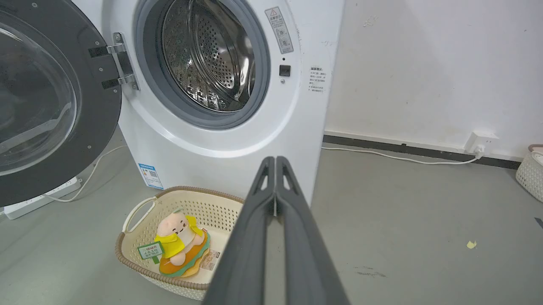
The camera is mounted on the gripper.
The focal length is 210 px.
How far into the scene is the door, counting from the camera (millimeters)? 399 mm
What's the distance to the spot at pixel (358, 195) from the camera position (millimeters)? 780 mm
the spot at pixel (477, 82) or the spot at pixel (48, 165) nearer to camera The spot at pixel (48, 165)
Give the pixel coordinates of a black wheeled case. I don't see the black wheeled case anywhere in the frame.
